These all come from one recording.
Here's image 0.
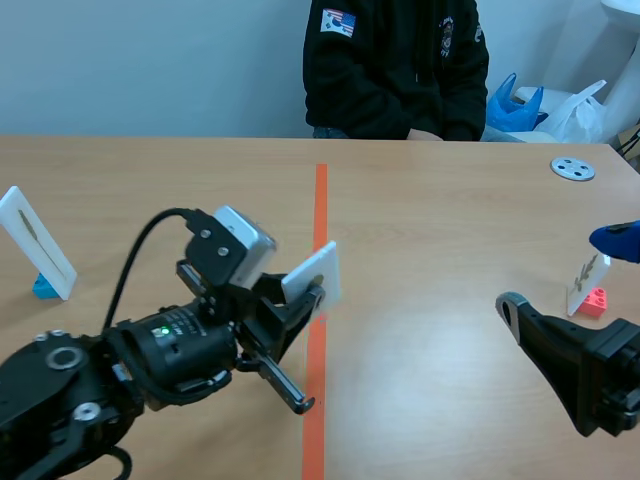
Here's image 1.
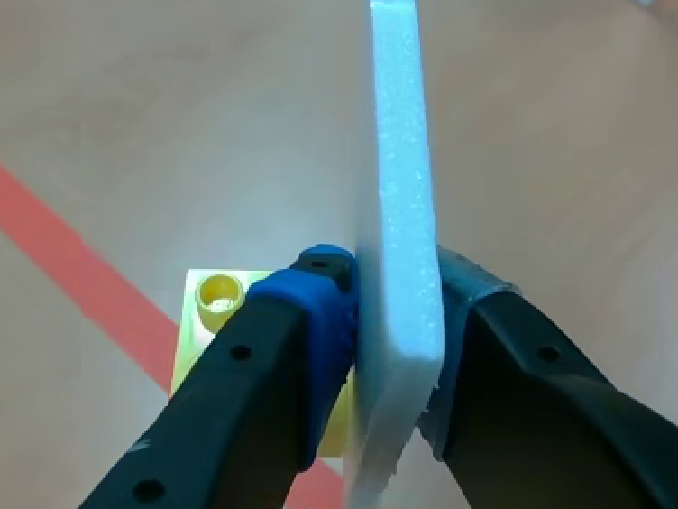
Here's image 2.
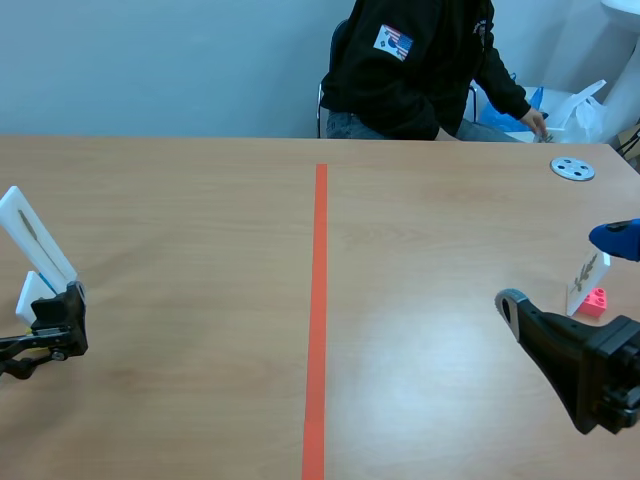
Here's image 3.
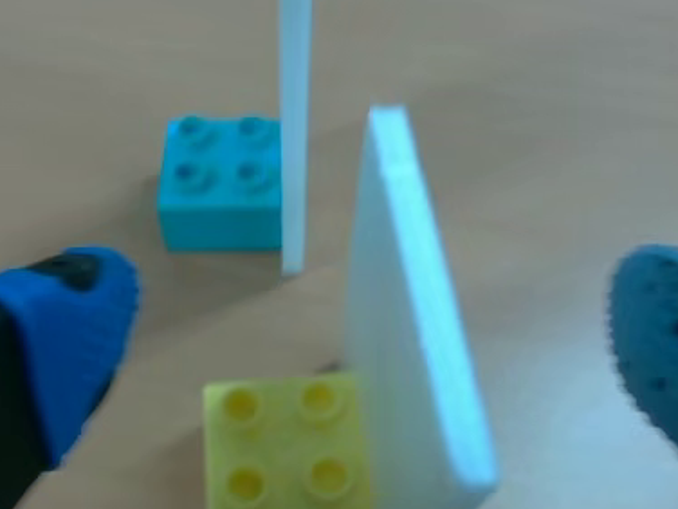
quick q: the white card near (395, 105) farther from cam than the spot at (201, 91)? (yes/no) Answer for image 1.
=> no
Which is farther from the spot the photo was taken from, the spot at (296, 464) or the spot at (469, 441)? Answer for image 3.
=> the spot at (296, 464)
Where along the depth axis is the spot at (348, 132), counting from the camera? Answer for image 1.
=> 11.5 inches
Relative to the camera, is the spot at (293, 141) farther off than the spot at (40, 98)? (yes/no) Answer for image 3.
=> no
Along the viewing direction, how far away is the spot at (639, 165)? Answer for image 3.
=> 8.6 inches
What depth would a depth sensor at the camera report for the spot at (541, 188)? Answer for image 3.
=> 8.2 inches
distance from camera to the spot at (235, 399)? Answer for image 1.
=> 3.2 inches
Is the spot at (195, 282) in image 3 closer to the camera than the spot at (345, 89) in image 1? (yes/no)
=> yes
